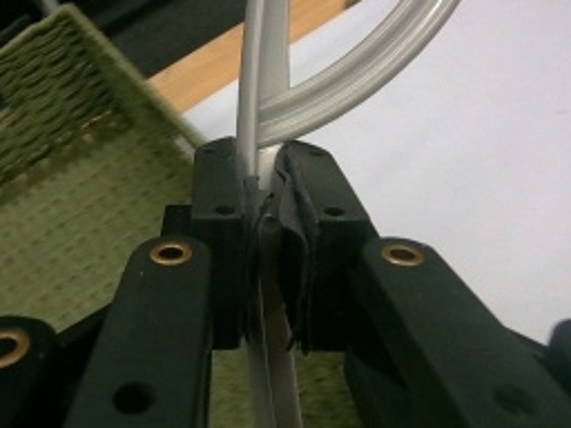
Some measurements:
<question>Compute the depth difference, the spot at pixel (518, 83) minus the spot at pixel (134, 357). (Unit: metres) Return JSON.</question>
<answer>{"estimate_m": 0.367}</answer>
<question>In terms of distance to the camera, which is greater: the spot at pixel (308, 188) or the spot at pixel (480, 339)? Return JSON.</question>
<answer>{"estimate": "spot at pixel (308, 188)"}</answer>
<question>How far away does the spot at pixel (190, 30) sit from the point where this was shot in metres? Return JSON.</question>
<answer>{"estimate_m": 1.657}</answer>
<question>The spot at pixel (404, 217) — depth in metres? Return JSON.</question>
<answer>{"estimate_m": 0.361}</answer>
